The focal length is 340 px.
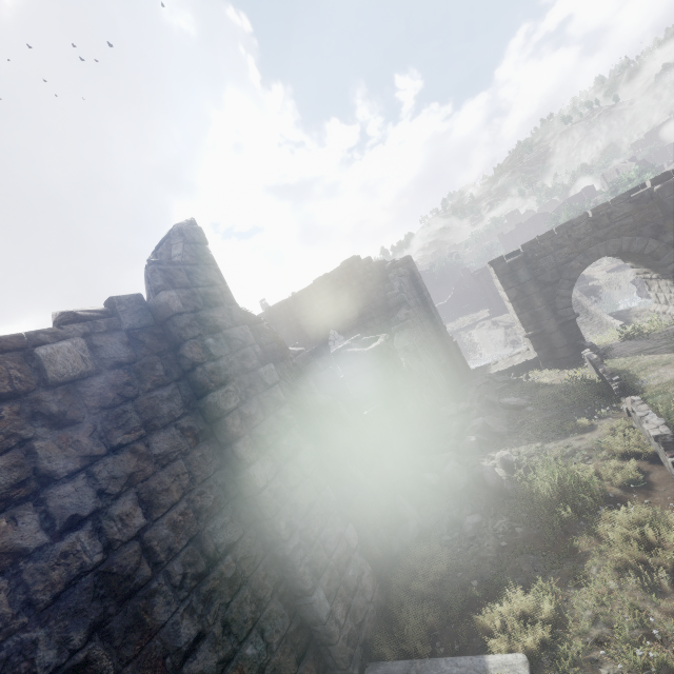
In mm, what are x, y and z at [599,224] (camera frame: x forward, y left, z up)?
(13891, -10830, 4623)

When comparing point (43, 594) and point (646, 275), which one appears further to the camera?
point (646, 275)

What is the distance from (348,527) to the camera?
5340mm

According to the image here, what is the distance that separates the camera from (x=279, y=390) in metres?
5.40

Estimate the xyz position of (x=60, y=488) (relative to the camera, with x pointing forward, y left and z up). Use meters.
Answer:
(2.97, 2.43, -1.33)

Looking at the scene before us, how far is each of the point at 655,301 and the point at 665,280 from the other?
1.96 metres

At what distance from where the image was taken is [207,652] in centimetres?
337

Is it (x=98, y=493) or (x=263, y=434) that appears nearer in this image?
(x=98, y=493)

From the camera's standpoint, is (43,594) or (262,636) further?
(262,636)

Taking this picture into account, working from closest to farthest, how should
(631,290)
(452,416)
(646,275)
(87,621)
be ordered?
(87,621), (452,416), (646,275), (631,290)

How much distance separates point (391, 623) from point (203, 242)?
6.56 meters

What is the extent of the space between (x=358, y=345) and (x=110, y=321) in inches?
289

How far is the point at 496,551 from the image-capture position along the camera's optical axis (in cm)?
553

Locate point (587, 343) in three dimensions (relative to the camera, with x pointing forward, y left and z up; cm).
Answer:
(1333, -989, -27)

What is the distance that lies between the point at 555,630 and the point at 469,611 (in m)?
1.15

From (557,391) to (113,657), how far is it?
11.6 meters

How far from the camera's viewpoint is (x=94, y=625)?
2.80 metres

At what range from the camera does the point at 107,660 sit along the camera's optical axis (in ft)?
9.13

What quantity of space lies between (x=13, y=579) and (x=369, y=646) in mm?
4333

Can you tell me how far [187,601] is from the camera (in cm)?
341

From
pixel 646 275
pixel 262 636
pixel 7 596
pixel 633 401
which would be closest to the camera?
pixel 7 596

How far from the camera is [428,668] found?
404 centimetres

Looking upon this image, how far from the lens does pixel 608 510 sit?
5.32 m
